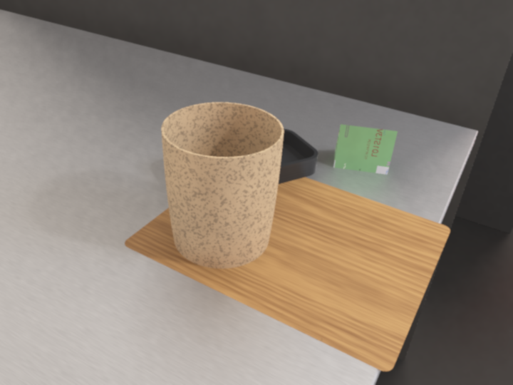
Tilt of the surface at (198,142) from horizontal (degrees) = 89
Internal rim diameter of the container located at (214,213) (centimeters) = 13.1
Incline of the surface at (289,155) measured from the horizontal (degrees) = 0
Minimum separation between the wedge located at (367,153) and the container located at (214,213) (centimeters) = 18.5
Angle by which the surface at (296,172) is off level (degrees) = 90
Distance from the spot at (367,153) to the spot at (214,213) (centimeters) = 33.5
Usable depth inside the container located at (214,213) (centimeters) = 15.3
